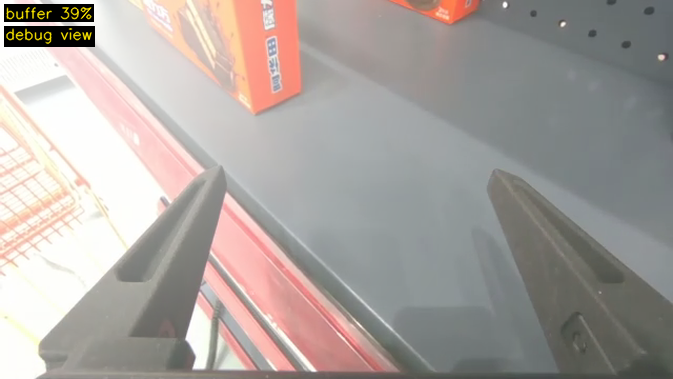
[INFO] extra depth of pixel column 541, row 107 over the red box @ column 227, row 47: 3.7 cm
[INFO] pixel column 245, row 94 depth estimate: 22.4 cm
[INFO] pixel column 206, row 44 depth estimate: 23.2 cm
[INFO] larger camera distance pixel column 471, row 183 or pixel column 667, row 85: pixel column 667, row 85
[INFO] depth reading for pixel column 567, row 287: 8.3 cm
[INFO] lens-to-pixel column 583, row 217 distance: 18.7 cm
